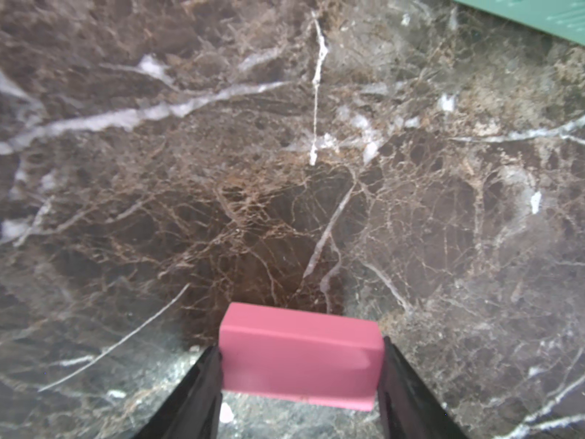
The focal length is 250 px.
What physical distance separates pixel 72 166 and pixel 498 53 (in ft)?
0.616

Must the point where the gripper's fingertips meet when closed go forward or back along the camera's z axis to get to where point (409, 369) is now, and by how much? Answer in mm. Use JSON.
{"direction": "back", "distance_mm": 17}

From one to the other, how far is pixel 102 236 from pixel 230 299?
0.053m

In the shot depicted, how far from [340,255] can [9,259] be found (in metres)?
0.125

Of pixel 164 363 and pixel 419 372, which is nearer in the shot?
pixel 164 363

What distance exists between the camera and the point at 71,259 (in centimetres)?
9.4

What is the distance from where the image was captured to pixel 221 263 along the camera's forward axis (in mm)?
104

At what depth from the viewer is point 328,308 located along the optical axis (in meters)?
0.116

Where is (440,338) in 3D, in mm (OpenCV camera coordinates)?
(81, 61, 132)

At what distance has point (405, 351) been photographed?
5.05 inches

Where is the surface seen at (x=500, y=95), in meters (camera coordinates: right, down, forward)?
(0.103, -0.058, 0.118)

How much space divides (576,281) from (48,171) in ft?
0.893

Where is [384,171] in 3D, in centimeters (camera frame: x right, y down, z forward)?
(4.3, -2.1, 11.2)

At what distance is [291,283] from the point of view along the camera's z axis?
4.36 inches

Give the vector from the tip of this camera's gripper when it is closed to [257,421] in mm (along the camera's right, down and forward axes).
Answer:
(-19, 39, 21)

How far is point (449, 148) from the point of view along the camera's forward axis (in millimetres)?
117

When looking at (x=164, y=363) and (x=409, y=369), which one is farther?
(x=164, y=363)

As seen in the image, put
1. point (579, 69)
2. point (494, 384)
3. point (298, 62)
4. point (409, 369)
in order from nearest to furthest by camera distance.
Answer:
point (409, 369) < point (298, 62) < point (579, 69) < point (494, 384)

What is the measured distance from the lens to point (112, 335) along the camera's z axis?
0.100 meters

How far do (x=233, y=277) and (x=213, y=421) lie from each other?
0.153ft

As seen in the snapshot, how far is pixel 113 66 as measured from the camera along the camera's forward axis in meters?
0.088

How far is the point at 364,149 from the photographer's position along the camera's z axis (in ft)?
0.357

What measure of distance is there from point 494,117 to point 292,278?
124mm

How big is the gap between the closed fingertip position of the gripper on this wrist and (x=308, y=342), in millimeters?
13

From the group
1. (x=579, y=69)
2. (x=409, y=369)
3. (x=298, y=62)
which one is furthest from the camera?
(x=579, y=69)

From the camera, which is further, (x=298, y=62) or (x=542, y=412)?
(x=542, y=412)

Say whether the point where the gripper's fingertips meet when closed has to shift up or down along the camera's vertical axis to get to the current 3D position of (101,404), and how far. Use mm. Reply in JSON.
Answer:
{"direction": "down", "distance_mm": 21}
